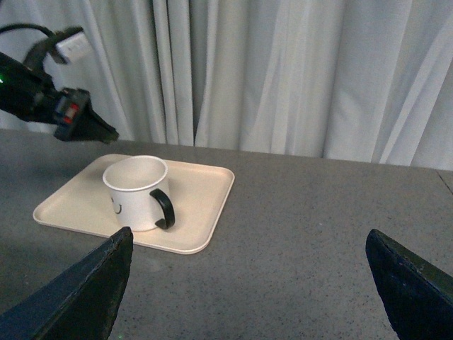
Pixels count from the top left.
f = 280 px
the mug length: 0.12 metres
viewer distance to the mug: 0.48 metres
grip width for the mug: 0.08 metres
